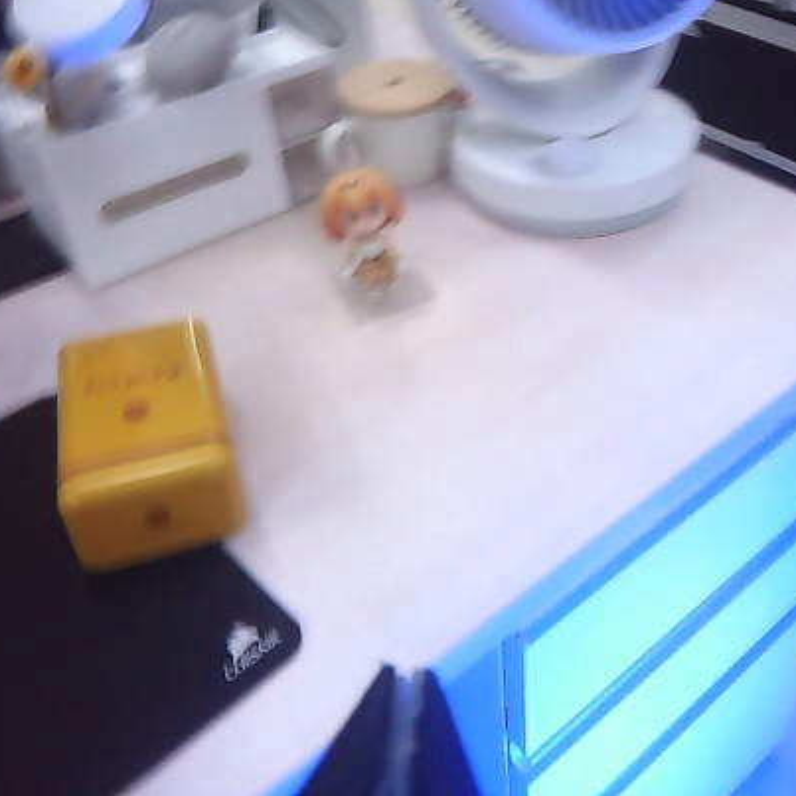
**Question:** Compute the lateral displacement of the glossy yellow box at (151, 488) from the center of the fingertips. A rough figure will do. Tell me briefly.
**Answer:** Probably 0.16m left.

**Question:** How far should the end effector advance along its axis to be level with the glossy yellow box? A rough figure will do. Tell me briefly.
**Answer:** Close to 0.29m.

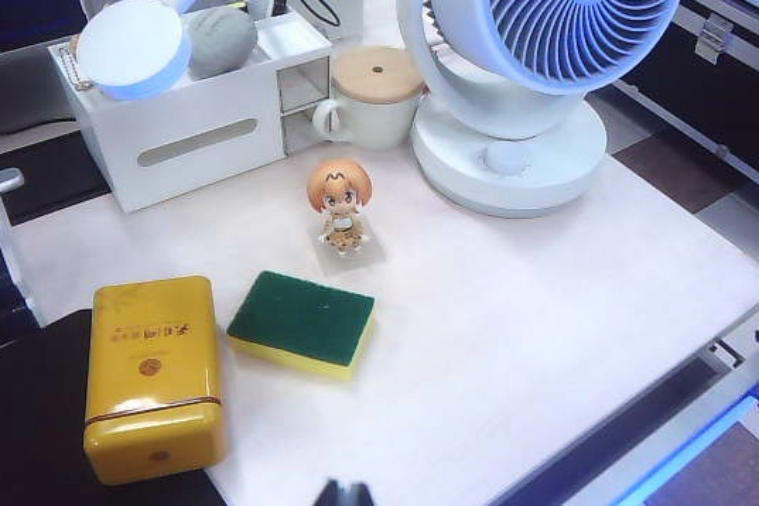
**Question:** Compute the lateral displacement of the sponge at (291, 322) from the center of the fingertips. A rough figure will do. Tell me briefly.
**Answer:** Probably 0.09m left.

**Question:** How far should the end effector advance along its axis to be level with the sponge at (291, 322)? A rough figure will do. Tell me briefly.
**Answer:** Close to 0.35m.

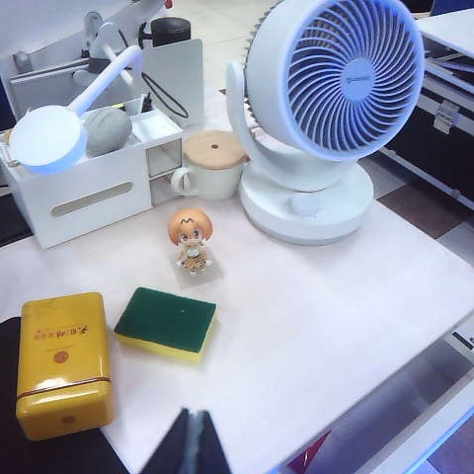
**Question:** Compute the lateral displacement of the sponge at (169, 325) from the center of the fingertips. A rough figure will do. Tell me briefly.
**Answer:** Probably 0.07m left.

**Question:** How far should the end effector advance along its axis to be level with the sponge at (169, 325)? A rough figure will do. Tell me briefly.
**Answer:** Close to 0.34m.

